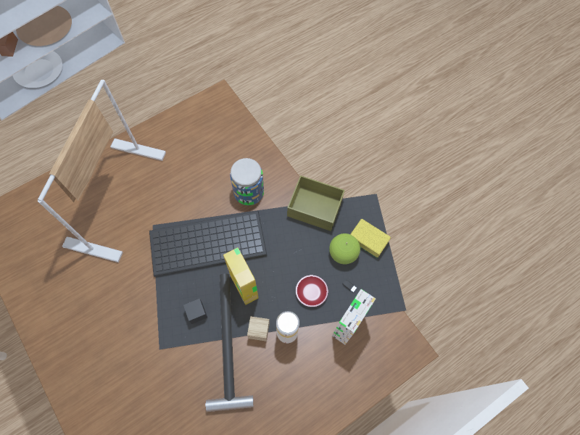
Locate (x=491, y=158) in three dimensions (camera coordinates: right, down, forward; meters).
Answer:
(0.892, -0.262, 2.168)

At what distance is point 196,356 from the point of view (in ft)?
3.970

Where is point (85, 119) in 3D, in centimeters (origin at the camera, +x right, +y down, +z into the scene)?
(-46.3, -22.0, 110.5)

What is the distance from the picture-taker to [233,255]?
1.131 meters

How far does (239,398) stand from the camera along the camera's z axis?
3.772 ft

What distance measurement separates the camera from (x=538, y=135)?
87.30 inches

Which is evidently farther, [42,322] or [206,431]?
[42,322]

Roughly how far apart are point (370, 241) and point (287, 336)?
34.7 cm

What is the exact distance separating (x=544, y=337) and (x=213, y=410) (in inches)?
53.34

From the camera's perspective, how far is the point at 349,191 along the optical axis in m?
2.095

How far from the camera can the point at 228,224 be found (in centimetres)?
133.1

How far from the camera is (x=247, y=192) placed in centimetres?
129.2

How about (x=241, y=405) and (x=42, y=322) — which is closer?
(x=241, y=405)

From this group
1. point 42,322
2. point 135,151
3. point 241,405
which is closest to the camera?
point 241,405

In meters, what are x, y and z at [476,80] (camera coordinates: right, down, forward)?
(0.892, -0.657, 2.337)

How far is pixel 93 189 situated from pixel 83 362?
18.78 inches

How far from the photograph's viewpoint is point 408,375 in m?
1.199

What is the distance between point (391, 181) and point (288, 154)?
461mm

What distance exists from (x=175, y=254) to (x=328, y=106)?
4.075ft

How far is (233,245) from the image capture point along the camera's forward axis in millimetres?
1310

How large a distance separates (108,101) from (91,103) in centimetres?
123.5

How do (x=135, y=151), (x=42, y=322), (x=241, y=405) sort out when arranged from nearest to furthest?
(x=241, y=405) → (x=42, y=322) → (x=135, y=151)
